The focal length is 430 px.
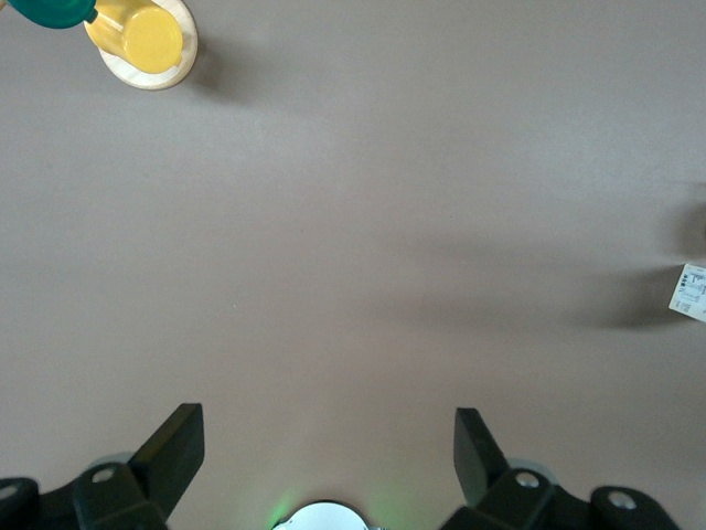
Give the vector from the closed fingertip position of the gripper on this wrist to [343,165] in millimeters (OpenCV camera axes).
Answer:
(-8, -210, 439)

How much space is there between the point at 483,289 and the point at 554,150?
0.219 m

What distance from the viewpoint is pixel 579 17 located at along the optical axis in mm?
560

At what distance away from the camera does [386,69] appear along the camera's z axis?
0.575m

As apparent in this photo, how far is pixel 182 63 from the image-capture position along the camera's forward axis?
56.2 cm

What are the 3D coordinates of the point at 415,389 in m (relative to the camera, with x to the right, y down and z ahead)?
(0.093, 0.188, 0.673)

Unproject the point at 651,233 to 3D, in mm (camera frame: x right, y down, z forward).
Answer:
(430, -53, 618)

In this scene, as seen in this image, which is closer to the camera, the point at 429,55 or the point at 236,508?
the point at 429,55

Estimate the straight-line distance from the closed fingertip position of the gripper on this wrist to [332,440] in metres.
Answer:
0.570

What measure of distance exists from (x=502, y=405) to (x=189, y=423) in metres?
0.633

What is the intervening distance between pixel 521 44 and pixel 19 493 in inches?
25.92

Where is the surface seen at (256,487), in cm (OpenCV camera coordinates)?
(-16.7, 36.4, 71.1)

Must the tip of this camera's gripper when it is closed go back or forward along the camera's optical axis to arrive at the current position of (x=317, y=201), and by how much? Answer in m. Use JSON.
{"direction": "forward", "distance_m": 0.449}

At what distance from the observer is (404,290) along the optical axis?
0.640m

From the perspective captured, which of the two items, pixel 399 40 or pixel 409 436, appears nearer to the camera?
pixel 399 40

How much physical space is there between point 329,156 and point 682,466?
75.4 centimetres

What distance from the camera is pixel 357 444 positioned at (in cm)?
69.3

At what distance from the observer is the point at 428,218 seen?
24.29 inches

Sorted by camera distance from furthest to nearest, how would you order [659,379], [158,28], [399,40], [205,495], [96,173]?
1. [205,495]
2. [659,379]
3. [96,173]
4. [399,40]
5. [158,28]

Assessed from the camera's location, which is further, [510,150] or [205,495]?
[205,495]

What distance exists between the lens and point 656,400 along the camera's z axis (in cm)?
67.2

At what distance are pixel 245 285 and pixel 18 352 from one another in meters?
0.380

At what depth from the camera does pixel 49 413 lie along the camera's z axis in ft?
2.251

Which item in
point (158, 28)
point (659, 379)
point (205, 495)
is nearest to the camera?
point (158, 28)

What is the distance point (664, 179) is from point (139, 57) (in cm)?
68.9

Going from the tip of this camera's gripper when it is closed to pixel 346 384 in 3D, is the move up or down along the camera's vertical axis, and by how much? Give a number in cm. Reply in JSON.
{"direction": "down", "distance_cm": 11.8}

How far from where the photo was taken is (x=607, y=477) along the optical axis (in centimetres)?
70.2
